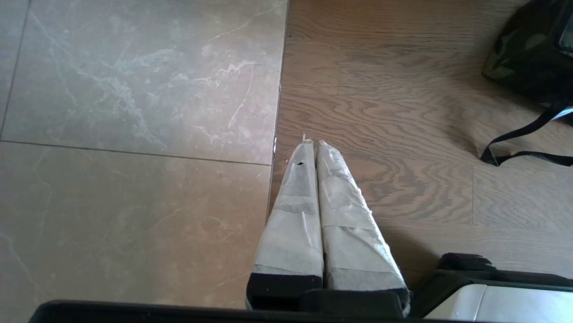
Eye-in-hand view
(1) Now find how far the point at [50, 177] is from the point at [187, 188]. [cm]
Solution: 30.4
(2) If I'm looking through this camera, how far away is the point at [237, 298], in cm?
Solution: 59.0
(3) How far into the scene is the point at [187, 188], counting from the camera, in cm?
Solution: 61.3
